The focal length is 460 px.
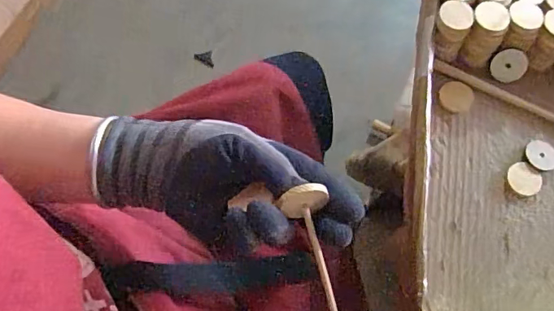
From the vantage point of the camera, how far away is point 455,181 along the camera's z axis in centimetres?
46.2

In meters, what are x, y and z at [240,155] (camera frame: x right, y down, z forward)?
(-0.025, 0.000, 0.320)

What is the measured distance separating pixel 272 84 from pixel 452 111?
0.716 feet

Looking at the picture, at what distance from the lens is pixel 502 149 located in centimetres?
46.9

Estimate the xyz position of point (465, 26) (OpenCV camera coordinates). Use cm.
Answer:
(18.7, -12.7, 45.7)

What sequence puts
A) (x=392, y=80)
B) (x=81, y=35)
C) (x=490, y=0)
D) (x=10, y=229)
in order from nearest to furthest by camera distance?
(x=10, y=229) → (x=490, y=0) → (x=392, y=80) → (x=81, y=35)

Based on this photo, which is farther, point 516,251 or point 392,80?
point 392,80

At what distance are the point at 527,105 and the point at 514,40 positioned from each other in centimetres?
7.0

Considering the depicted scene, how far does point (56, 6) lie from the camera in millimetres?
1365

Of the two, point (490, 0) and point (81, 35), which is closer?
point (490, 0)

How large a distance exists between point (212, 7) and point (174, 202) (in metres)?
1.15

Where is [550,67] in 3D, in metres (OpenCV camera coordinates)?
(0.305, -0.098, 0.507)

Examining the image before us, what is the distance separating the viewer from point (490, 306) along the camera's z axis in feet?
1.38

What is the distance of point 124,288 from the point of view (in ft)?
1.14

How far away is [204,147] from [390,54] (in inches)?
37.23

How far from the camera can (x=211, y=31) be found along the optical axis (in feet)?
4.58

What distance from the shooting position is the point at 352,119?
1.16m

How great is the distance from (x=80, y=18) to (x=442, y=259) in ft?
4.20

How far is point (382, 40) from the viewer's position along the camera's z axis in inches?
47.06

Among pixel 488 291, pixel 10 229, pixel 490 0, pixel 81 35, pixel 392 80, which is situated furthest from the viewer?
pixel 81 35

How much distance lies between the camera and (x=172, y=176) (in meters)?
0.34

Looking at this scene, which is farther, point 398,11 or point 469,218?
point 398,11
